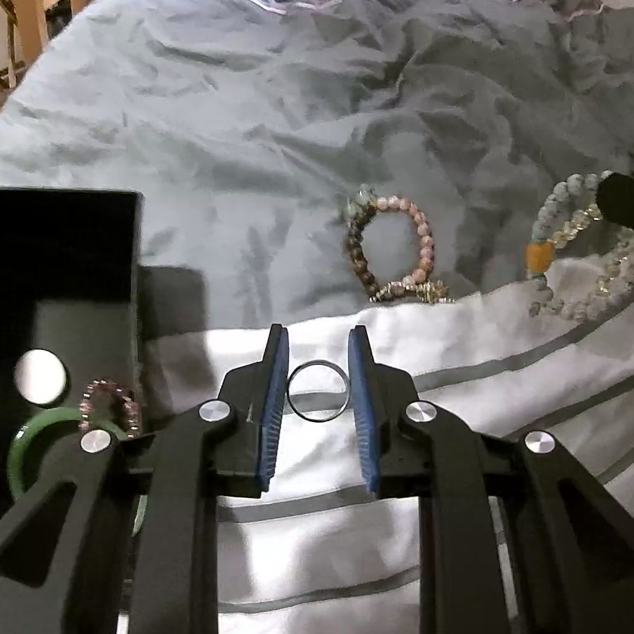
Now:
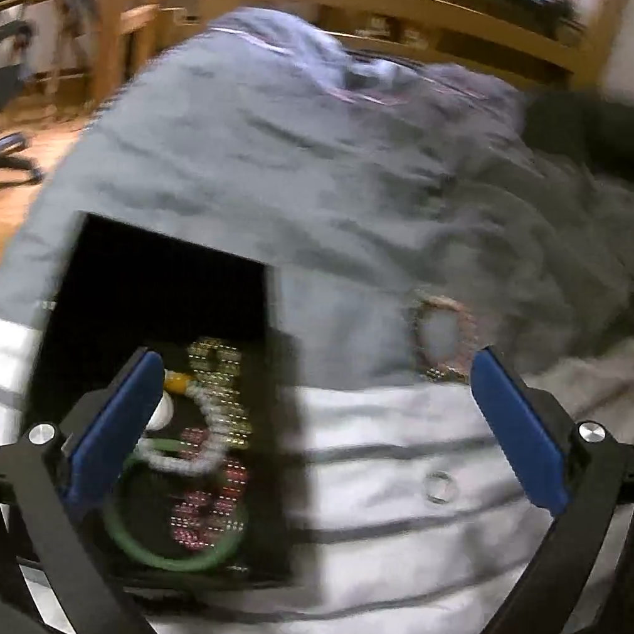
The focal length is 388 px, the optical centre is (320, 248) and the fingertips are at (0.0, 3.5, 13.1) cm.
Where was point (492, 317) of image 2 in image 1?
[454, 213]
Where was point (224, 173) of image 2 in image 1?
[126, 110]
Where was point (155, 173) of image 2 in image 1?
[53, 130]
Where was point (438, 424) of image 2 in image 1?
[385, 359]
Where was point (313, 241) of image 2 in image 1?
[218, 158]
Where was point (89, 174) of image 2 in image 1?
out of view
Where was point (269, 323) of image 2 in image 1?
[138, 262]
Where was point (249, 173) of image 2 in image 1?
[153, 104]
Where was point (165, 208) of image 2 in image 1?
[62, 163]
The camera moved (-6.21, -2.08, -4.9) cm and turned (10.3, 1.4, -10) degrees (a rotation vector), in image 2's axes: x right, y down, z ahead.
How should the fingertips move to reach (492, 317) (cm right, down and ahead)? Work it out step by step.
Same point in image 1: (454, 213)
Lens distortion: too large to triangulate
Depth: about 29.6 cm
Right of the camera: about 14.3 cm
Down from the camera: about 5.7 cm
Offset = (right, down, depth) - fingertips = (14.3, 5.7, 29.6) - (0.0, 3.5, 13.1) = (14.3, 2.2, 16.5) cm
Between the fingers? no
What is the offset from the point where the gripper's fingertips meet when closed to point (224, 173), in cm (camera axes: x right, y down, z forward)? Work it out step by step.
Same point in image 1: (126, 110)
Lens distortion: too large to triangulate
Depth: about 33.0 cm
Right of the camera: about -8.4 cm
Down from the camera: about -6.6 cm
Offset = (right, down, depth) - fingertips = (-8.4, -6.6, 33.0) - (0.0, 3.5, 13.1) = (-8.4, -10.1, 19.9) cm
Between the fingers? no
